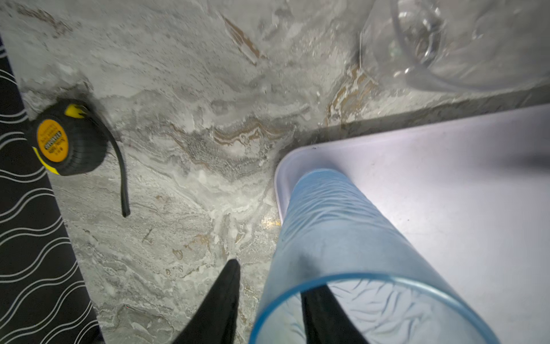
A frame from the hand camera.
Q: Is the gripper going to be short of the tape measure near <59, 146> even after moving 6 cm in the direction it points?
A: yes
Q: What's the left-right and up-down distance between where the gripper is pointing and the tape measure near <59, 146> in cm?
A: left by 21.7 cm / up by 1.2 cm
